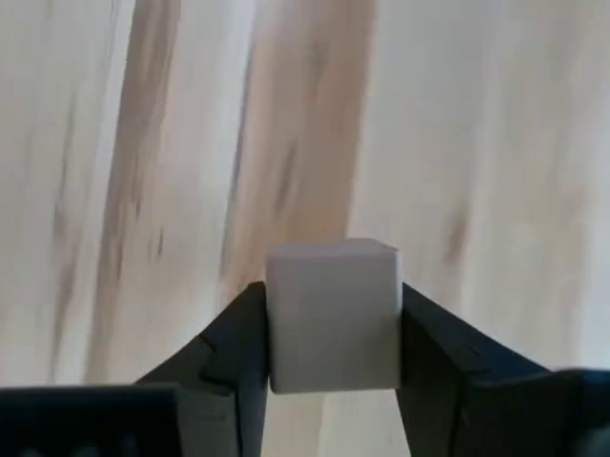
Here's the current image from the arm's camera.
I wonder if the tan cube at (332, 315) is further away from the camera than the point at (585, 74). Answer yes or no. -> No.
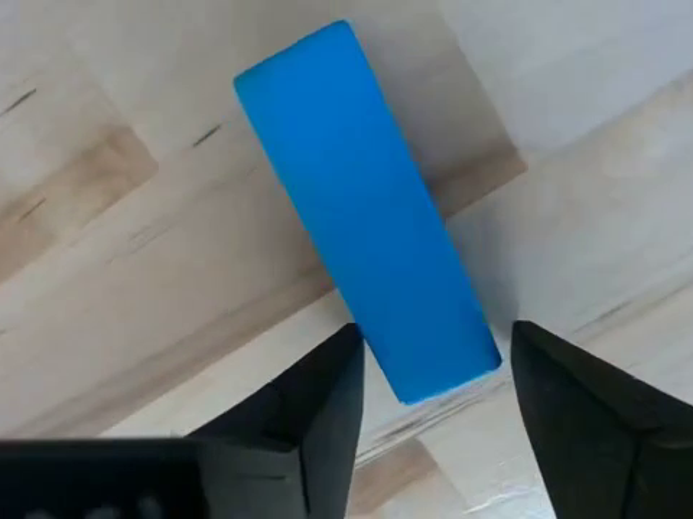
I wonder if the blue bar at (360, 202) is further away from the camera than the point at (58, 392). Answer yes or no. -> No.
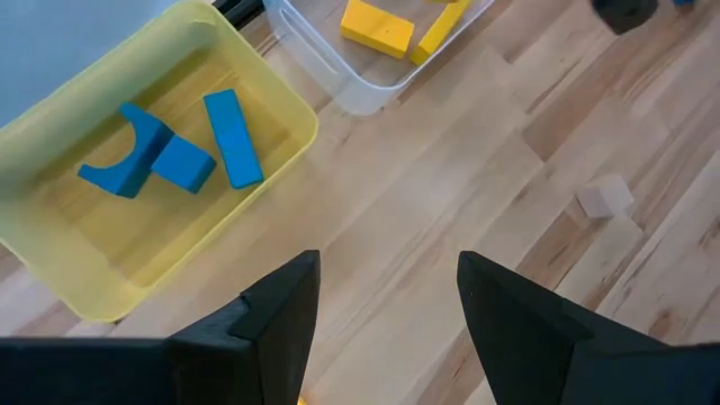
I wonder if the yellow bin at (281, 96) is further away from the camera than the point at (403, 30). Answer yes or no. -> No.
